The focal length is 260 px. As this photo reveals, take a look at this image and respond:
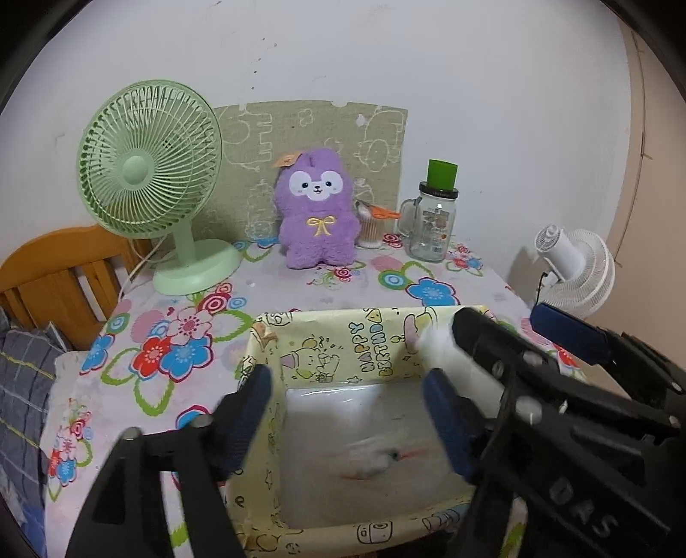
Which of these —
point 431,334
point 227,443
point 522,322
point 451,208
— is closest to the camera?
point 227,443

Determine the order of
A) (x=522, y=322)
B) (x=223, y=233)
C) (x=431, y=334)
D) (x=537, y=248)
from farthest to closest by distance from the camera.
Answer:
(x=537, y=248) → (x=223, y=233) → (x=522, y=322) → (x=431, y=334)

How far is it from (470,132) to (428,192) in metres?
0.25

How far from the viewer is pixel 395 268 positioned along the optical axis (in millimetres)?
447

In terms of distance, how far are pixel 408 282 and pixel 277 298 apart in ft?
0.67

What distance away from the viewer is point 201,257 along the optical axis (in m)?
0.41

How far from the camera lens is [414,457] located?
0.19 metres

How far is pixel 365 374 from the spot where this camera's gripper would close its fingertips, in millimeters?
103

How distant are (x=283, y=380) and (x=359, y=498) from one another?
0.12m

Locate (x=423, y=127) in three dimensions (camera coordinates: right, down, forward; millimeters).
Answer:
(162, -359, 447)

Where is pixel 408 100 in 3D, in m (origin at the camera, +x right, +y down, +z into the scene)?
(0.126, -0.400, 0.407)

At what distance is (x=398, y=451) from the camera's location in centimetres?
19.2

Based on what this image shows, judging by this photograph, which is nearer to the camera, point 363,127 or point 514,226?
point 363,127

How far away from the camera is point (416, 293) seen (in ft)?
1.28

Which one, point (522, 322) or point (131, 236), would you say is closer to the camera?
point (131, 236)

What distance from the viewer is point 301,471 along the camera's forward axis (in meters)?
0.18

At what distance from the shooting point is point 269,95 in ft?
1.18

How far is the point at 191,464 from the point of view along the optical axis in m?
0.05

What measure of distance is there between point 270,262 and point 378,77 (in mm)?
417

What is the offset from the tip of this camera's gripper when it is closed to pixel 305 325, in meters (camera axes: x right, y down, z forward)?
(-0.029, -0.017, 0.061)

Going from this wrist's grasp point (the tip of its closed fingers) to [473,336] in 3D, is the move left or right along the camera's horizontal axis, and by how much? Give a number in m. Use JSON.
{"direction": "right", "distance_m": 0.052}

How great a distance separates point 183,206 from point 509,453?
14.75 inches

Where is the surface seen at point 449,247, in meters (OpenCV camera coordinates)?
(0.227, -0.115, 0.538)

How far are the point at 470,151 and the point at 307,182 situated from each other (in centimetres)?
39.3

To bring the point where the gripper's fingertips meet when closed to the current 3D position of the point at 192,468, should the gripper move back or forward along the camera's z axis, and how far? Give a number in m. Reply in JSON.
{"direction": "back", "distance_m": 0.079}

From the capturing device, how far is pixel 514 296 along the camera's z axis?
0.40 metres

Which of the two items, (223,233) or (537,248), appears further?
(537,248)
